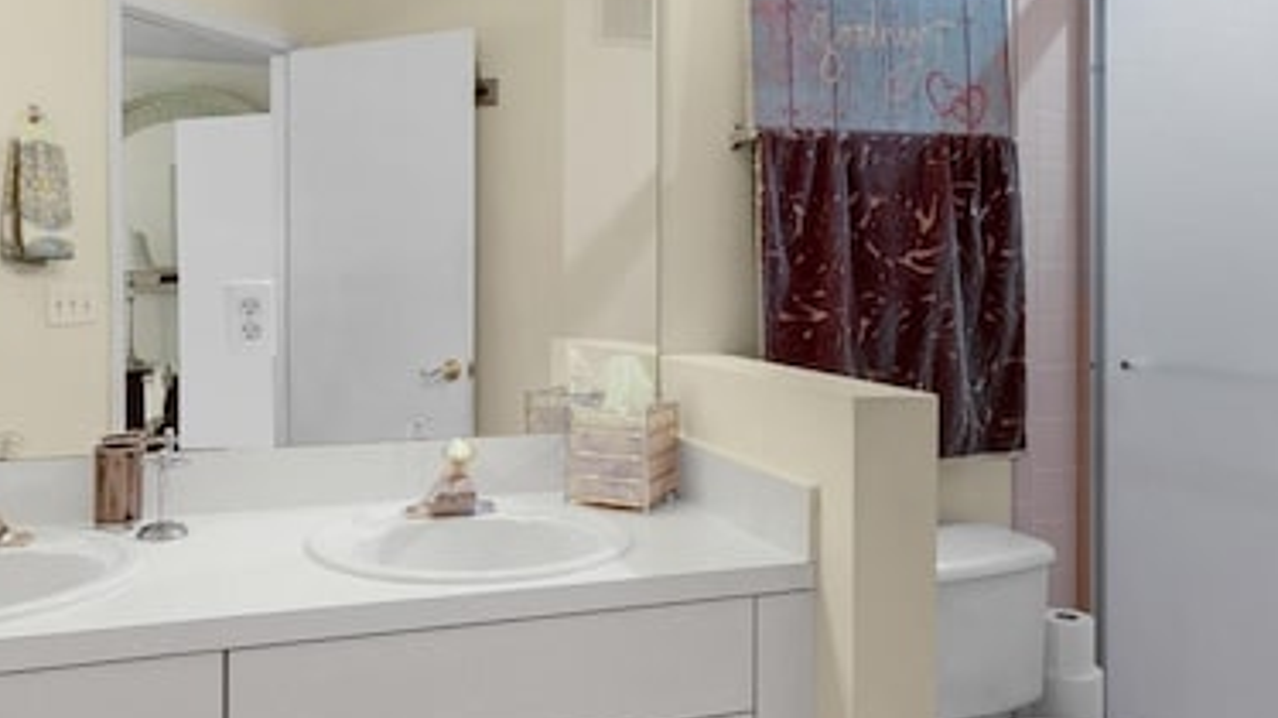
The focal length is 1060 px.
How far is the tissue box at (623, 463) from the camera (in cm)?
180.6
